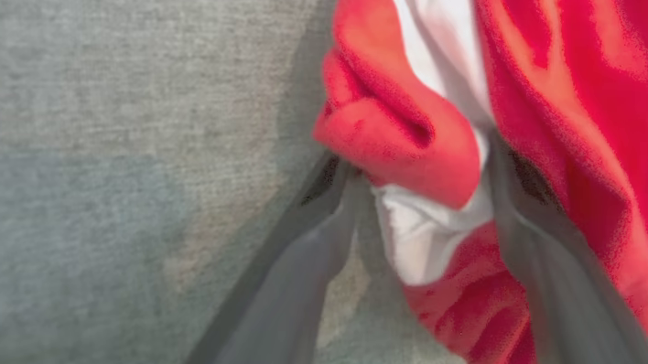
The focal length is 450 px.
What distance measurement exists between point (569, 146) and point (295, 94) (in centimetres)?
5.9

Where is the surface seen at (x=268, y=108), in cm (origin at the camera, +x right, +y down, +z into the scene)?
(-1.2, -1.6, 9.8)

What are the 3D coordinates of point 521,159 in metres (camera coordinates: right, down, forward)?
(0.043, -0.004, 0.092)

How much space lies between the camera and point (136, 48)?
0.090m

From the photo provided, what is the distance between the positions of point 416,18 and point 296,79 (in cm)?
3.0

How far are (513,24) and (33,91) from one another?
0.089 metres

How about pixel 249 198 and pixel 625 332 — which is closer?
pixel 625 332

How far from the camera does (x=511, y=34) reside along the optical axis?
0.078m

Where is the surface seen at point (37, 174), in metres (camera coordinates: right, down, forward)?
(-0.049, -0.002, 0.087)

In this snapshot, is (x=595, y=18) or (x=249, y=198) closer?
(x=595, y=18)

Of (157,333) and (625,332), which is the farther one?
(157,333)

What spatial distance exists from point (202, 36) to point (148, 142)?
0.024 metres

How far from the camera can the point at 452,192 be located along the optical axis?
89mm

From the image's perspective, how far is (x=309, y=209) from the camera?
0.084m

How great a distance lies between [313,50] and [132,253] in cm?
5.4

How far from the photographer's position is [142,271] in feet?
0.307

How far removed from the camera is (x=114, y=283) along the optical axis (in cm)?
9.2

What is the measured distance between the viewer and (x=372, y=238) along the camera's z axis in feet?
0.352

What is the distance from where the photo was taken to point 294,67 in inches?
3.92

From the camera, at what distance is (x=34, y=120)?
0.086m

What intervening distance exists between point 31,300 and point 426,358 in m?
0.084
